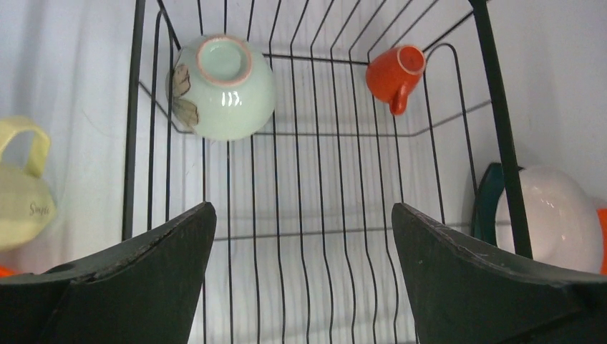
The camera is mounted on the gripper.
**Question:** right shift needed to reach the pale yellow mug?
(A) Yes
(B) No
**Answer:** (B) No

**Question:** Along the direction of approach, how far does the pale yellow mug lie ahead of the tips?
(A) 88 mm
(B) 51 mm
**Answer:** (B) 51 mm

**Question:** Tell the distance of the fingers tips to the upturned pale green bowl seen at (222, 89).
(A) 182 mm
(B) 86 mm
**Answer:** (A) 182 mm

